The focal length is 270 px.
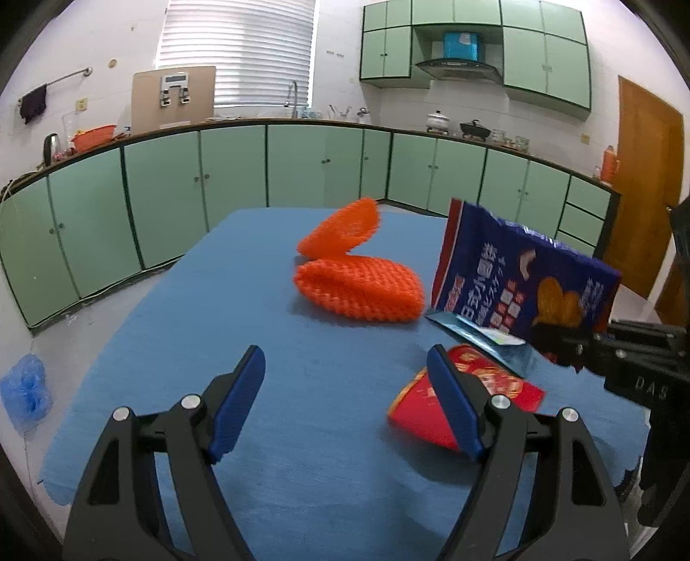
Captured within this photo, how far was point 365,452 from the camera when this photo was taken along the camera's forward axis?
0.134 metres

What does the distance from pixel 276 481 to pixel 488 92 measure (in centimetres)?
295.7

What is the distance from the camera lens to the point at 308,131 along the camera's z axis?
5.122ft

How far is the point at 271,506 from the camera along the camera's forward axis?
99mm

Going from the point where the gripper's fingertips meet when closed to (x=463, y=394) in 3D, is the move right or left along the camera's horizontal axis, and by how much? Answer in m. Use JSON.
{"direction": "right", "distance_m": 0.039}

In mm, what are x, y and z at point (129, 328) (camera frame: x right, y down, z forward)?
(-222, 46, 200)

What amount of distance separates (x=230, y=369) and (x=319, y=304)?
96mm

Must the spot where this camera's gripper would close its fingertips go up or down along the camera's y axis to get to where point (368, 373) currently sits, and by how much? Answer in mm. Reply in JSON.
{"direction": "down", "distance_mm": 31}

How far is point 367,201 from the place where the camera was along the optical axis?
23.4cm

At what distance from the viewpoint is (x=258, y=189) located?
4.913 ft

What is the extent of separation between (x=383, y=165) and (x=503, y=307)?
244.4cm

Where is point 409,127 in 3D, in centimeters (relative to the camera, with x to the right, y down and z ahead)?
(69.1, -173.6, 254.8)

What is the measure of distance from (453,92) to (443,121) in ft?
1.574

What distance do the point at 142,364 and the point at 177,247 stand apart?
135.3 cm

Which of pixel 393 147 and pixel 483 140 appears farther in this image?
pixel 393 147

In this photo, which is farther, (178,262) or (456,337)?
(178,262)

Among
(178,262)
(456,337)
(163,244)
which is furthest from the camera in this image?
(163,244)

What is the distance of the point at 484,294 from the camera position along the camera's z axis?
16.3cm

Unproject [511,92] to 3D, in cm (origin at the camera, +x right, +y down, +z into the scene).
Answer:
(139.6, -161.9, 148.0)

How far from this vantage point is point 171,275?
0.960ft

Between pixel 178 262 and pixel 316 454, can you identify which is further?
pixel 178 262

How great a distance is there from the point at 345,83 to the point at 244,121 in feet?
5.122

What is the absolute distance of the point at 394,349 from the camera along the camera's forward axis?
0.209m

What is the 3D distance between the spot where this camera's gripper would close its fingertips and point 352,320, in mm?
109

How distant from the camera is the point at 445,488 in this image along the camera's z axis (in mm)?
110

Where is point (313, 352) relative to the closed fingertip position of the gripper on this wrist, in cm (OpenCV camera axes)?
(-2.6, 2.0, 7.3)

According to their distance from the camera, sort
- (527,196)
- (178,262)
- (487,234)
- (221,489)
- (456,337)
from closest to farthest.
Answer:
(221,489) → (487,234) → (456,337) → (178,262) → (527,196)
